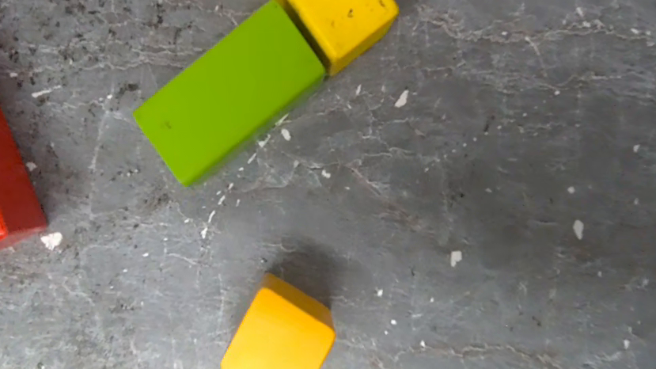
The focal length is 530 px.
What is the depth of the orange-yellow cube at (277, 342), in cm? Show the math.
True span ≈ 2.9 cm
Opposite edges: (241, 323), (320, 365)
Span in the image = √((320 − 241)² + (365 − 323)²) = 89 px
Distance = focal length × true span / span in the image = 530 × 2.9 / 89 = 17.3 cm
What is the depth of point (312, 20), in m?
0.18
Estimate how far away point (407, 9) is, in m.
0.21
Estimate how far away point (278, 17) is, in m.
0.18
